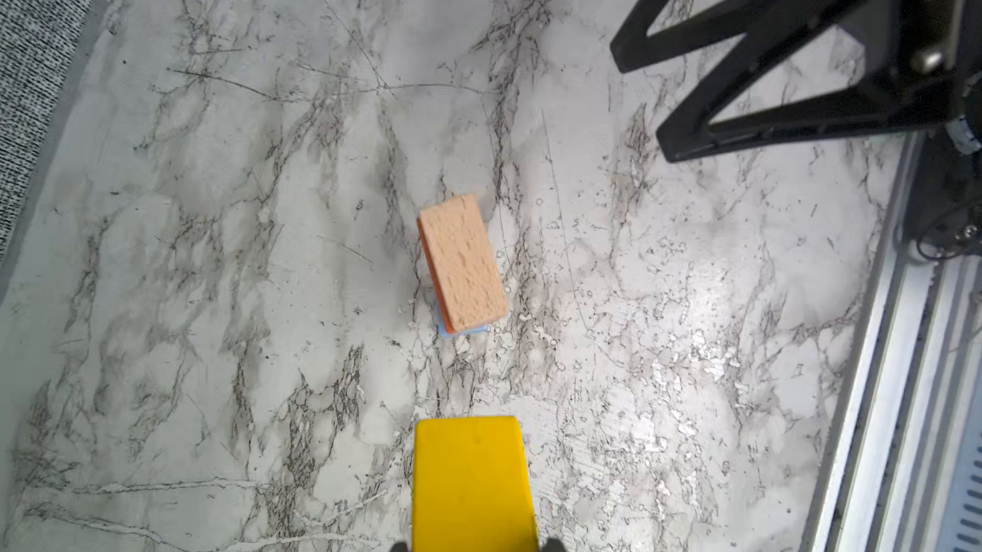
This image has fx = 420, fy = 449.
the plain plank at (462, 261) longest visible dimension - 0.061 m.
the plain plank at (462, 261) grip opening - 0.031 m.
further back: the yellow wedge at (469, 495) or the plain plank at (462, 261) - The plain plank.
